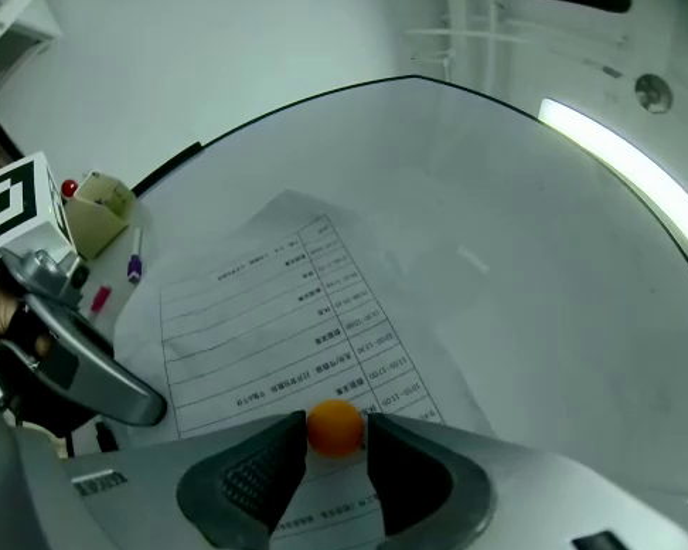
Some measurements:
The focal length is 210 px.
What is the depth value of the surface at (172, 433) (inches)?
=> 3.8
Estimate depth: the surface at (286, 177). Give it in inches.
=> 9.3
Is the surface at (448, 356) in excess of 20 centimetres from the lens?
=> No
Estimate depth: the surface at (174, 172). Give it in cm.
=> 33.9
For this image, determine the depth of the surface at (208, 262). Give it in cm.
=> 17.8
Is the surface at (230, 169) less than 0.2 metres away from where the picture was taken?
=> No
